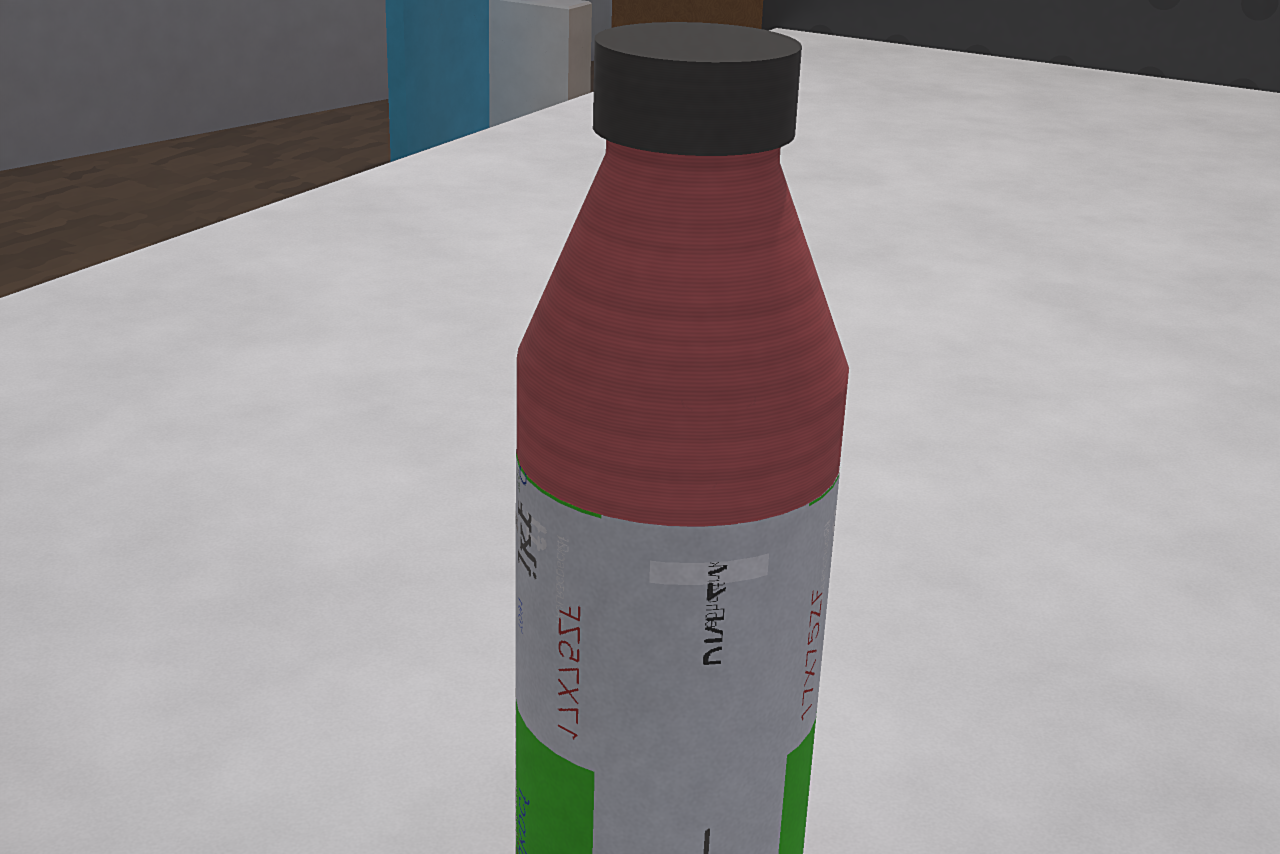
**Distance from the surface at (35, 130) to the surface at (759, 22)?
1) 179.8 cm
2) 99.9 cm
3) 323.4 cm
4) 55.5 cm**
1

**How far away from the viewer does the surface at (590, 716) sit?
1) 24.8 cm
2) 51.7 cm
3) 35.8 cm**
1

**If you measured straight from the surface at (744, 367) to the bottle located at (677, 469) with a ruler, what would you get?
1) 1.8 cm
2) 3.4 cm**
1

